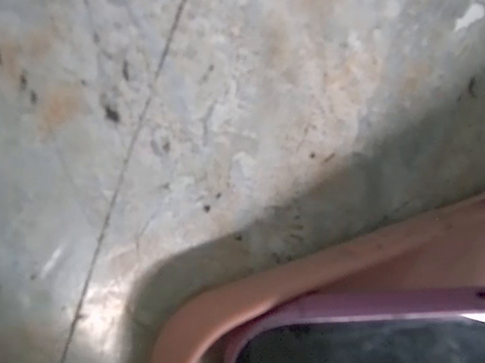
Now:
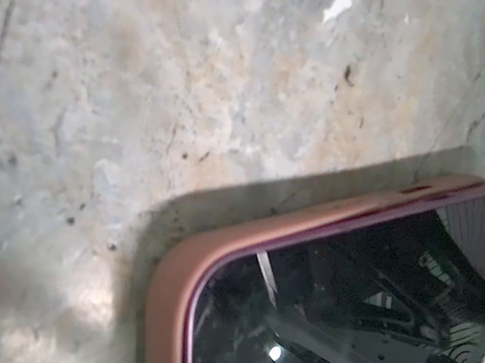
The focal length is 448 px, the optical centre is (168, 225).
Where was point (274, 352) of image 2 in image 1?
moved
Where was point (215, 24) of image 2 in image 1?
[355, 28]
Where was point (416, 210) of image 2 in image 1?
moved
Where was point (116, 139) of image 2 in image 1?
[255, 134]
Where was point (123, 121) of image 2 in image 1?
[263, 116]
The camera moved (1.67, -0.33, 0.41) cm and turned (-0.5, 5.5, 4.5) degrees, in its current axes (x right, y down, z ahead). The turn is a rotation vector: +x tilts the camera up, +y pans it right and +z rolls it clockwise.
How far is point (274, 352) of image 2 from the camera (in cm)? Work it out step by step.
Same point in image 1: it moved, so can't triangulate
Estimated depth ≈ 10.5 cm
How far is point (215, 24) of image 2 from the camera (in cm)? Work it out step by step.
Same point in image 1: (355, 28)
Lens distortion: small, but non-square pixels can throw off triangulation
Estimated depth ≈ 9.0 cm
